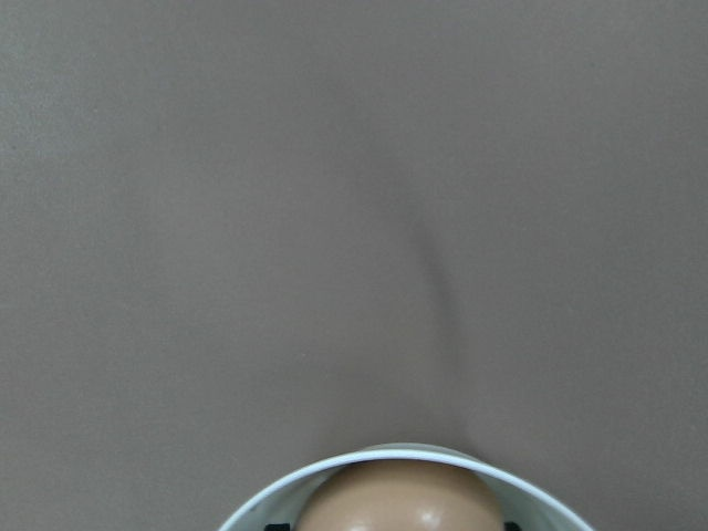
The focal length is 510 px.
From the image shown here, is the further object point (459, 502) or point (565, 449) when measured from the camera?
point (565, 449)

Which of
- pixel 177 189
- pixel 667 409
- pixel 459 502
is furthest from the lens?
pixel 177 189

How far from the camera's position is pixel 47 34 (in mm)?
185

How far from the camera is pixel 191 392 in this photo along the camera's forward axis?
6.91 inches

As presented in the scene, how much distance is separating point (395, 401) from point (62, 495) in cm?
12.3

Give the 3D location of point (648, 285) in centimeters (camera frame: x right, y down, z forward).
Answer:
(9.0, 0.5, 15.8)

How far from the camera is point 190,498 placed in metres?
0.175

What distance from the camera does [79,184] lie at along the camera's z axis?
7.18 inches

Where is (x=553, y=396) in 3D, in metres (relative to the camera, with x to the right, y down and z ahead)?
(0.062, 0.040, 0.161)

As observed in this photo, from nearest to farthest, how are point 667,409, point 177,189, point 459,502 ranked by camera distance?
point 459,502, point 667,409, point 177,189

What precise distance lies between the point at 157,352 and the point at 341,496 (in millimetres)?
82

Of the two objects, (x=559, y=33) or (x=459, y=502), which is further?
(x=559, y=33)

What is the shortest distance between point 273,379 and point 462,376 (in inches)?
2.45

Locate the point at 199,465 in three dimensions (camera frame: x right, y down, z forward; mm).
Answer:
(-53, 67, 175)

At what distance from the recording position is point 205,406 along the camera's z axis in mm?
175

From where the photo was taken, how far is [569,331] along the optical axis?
0.527 feet

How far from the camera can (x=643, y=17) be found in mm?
160

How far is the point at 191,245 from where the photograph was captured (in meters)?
0.177

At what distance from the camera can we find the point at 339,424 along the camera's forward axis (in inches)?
6.65

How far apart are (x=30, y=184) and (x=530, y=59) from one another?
6.99 inches

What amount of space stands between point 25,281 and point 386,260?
13.0 cm
